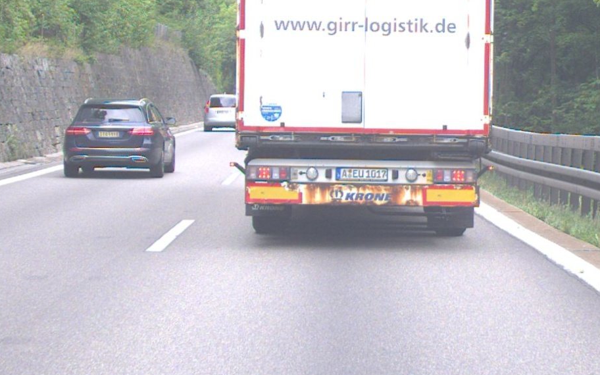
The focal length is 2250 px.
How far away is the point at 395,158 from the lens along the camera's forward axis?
83.8 ft

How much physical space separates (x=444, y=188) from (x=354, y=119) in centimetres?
114

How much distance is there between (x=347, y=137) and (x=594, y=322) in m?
6.35

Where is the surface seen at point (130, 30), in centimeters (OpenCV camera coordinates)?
(-536, -493, 7151)

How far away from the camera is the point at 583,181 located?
2964 cm

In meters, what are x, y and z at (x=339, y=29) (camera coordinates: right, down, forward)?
(0.38, -1.51, 21.65)

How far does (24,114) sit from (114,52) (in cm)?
2235

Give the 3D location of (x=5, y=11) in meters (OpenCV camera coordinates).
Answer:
(-6.47, -3.84, 49.75)

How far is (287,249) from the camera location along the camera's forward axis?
22.5 metres

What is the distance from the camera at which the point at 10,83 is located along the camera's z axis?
48200 millimetres

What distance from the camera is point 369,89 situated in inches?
854

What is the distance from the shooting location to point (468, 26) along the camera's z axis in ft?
71.0

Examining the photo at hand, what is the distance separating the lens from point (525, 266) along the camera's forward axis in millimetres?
21399

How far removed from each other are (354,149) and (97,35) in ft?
160

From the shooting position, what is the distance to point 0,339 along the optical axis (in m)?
14.1

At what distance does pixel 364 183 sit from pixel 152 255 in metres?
2.19

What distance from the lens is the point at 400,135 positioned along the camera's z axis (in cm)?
2166
